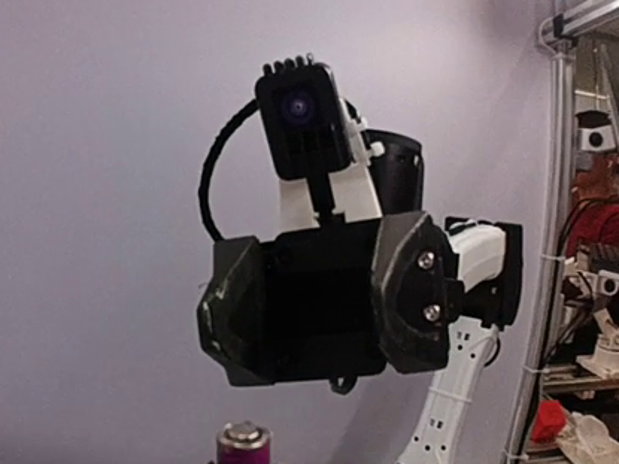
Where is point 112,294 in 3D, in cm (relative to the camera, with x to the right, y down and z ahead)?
(-28.6, 9.2, 69.9)

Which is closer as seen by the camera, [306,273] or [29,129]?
[306,273]

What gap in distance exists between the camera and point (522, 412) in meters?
0.767

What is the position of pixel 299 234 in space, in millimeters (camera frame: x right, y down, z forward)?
(-5, 1, 227)

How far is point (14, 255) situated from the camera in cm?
67.9

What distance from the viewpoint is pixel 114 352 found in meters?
0.706

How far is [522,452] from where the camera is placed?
2.532 ft

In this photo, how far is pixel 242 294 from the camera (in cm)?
19.9

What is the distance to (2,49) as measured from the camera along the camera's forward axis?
646mm

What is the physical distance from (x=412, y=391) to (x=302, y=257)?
598 mm

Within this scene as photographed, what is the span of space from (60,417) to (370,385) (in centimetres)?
49.1

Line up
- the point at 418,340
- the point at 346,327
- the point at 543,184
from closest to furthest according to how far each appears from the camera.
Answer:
the point at 418,340 < the point at 346,327 < the point at 543,184

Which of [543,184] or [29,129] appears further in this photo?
[543,184]

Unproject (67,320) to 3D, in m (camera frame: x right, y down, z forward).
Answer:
(-0.360, 0.134, 0.696)

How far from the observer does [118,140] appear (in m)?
0.679

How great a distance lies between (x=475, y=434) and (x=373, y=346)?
674mm

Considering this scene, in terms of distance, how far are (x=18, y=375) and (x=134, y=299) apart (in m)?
0.245

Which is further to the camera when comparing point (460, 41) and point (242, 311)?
point (460, 41)

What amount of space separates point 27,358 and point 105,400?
14.2 centimetres

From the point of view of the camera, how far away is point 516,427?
772 millimetres

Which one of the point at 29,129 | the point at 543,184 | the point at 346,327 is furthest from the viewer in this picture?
the point at 543,184

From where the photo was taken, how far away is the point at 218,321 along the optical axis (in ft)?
0.537
